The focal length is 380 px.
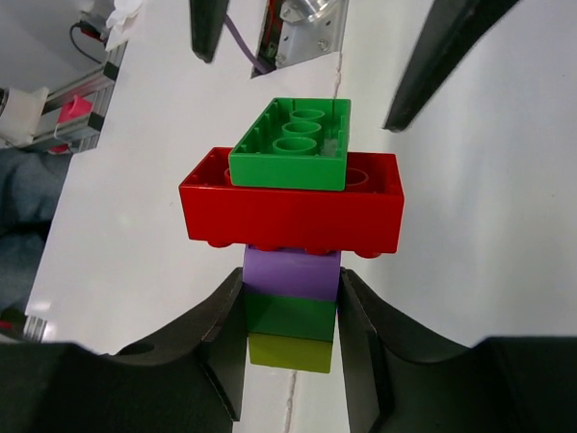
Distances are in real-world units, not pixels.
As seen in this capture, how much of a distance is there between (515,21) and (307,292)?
317mm

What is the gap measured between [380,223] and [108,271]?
1.800 ft

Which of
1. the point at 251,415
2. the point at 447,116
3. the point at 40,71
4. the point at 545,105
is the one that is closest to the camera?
the point at 545,105

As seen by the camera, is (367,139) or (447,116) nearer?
(447,116)

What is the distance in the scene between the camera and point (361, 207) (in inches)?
4.00

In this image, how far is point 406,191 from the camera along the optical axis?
12.66 inches

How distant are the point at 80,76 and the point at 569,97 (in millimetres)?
861

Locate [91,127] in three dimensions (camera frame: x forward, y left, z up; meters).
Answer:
(0.711, 0.363, 0.165)

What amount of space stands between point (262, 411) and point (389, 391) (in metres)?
0.319

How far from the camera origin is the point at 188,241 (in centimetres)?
46.9

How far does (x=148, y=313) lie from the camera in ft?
1.563

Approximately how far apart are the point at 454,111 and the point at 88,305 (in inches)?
21.80

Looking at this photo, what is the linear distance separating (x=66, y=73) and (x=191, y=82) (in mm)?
1132

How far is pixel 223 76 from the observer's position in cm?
52.4

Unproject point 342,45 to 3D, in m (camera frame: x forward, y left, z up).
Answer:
(0.417, -0.059, 0.188)

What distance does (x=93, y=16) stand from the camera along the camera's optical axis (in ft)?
3.608

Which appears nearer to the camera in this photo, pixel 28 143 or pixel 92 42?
pixel 28 143

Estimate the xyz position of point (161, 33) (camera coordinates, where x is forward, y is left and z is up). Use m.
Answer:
(0.684, 0.226, 0.327)

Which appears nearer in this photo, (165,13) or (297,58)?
(297,58)

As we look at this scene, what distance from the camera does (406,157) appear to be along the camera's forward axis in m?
0.331

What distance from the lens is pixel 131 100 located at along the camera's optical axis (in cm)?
67.9

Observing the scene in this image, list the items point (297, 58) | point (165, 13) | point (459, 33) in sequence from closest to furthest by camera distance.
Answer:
point (459, 33) < point (297, 58) < point (165, 13)

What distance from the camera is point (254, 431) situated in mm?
339
